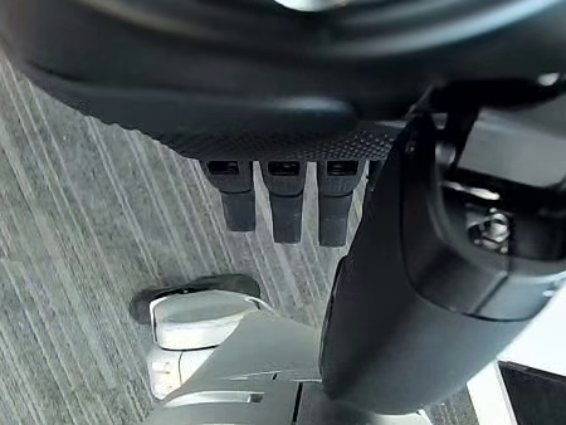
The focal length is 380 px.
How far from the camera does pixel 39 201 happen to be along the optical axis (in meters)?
0.55

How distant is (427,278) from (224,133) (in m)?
0.05

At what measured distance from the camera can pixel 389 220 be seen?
66mm

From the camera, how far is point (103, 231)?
561mm

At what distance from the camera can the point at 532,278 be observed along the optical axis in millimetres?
55

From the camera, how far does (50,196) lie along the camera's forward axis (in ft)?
1.81

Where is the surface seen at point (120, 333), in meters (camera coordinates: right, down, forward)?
(-0.234, 0.176, 0.557)

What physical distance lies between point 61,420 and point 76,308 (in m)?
0.16

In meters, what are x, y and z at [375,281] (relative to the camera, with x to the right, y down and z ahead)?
(0.018, 0.013, 0.072)

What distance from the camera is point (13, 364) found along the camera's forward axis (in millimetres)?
531

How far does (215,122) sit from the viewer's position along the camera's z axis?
0.07 meters

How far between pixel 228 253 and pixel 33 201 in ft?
0.89

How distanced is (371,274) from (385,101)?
0.03 m

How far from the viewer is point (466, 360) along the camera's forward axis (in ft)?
0.23

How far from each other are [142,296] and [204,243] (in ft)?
0.38

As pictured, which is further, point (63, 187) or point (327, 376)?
point (63, 187)

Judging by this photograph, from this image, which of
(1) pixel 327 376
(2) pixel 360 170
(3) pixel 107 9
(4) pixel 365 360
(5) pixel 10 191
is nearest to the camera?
(3) pixel 107 9

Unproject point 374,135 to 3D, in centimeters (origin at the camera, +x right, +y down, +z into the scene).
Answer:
(1.9, -1.6, 7.9)

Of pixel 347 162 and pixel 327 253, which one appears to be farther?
pixel 327 253

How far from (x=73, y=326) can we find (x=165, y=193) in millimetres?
225

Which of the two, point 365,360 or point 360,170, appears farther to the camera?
point 360,170

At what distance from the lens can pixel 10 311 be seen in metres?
0.54

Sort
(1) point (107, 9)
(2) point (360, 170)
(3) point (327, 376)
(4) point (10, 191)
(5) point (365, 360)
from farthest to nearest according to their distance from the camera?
(4) point (10, 191) → (2) point (360, 170) → (3) point (327, 376) → (5) point (365, 360) → (1) point (107, 9)
